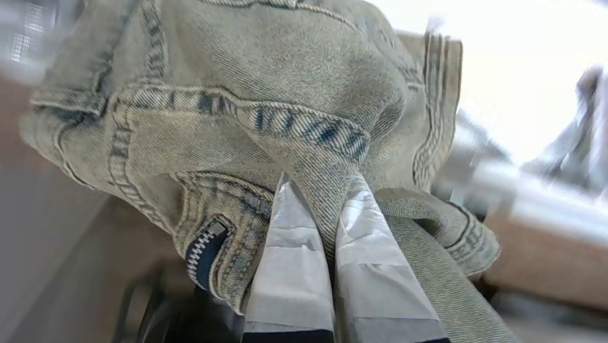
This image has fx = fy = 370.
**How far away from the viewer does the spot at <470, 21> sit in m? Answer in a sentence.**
The spot at <470, 21> sits about 0.530m away.

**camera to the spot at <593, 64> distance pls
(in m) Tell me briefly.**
Estimated at 0.591m.

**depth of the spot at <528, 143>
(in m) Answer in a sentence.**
The camera is 0.565m from the spot at <528, 143>.

